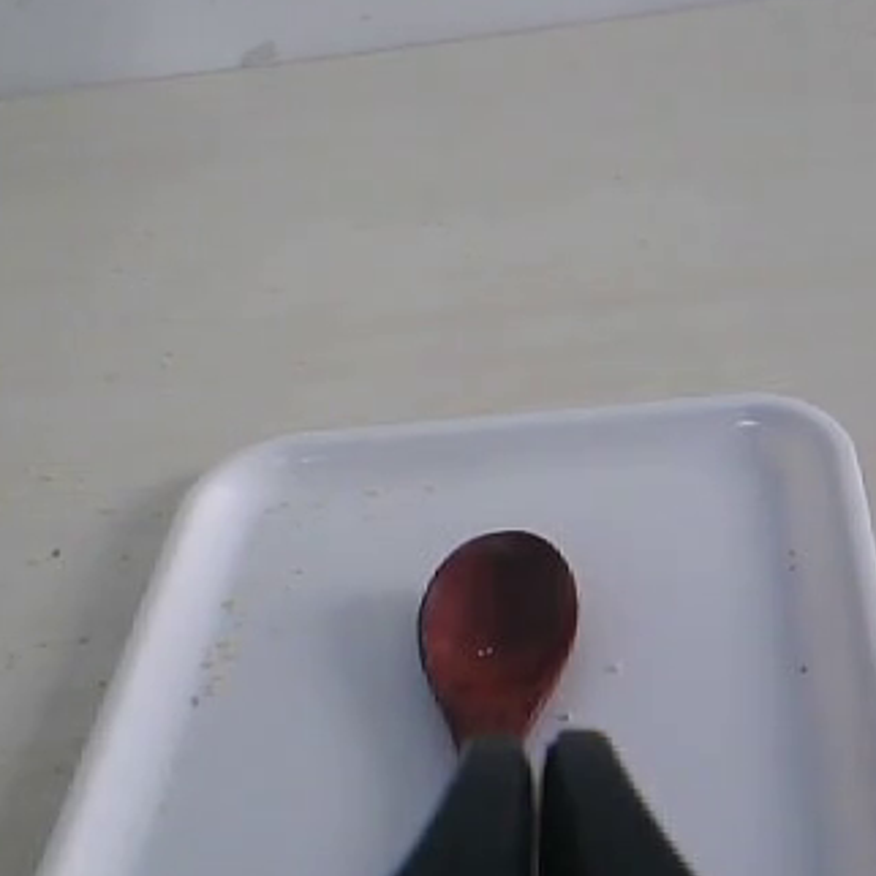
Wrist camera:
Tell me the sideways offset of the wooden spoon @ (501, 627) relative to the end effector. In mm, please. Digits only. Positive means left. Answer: +7
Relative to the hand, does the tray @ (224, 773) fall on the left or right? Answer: left
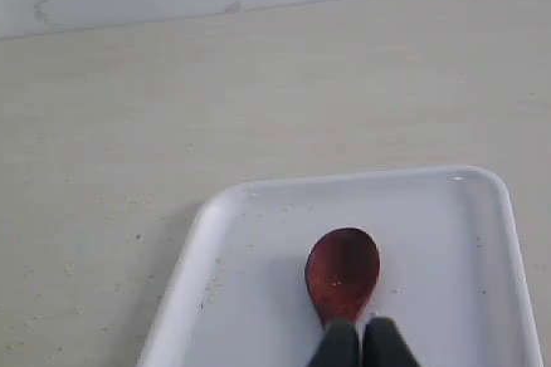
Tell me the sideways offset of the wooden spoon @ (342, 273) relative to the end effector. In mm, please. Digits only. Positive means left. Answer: +9
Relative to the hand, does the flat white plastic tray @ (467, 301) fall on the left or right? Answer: right
